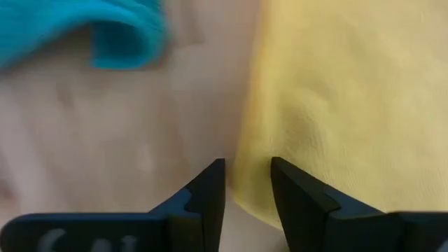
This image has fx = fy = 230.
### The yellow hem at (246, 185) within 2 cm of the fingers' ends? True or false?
True.

